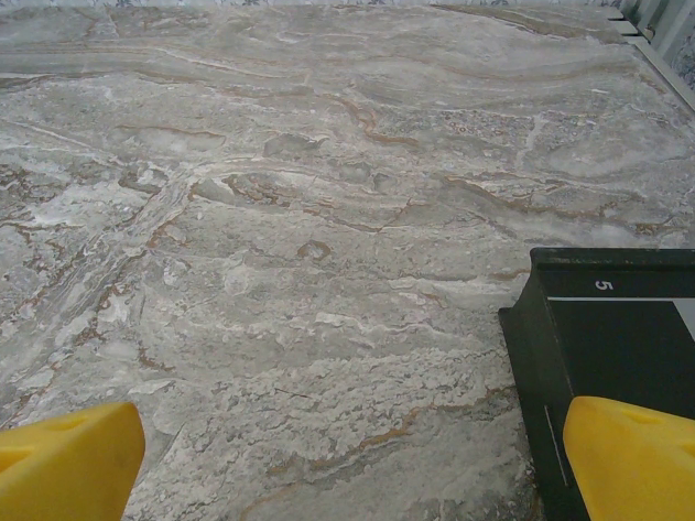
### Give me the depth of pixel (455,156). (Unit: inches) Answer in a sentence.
The camera is separated from pixel (455,156) by 9.4in.

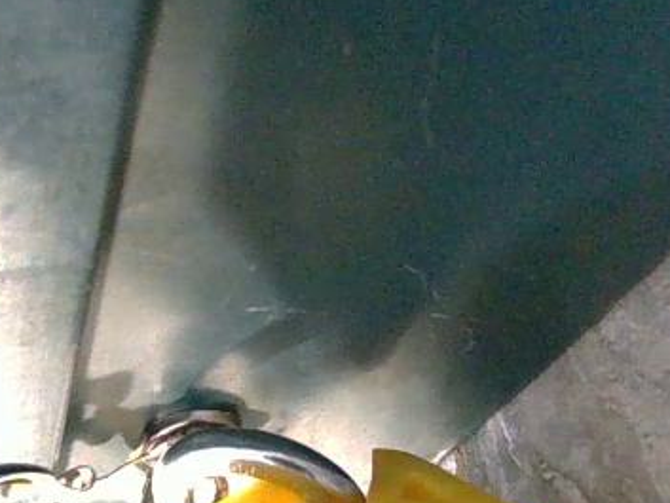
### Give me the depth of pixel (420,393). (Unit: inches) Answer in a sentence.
The camera is separated from pixel (420,393) by 3.8in.

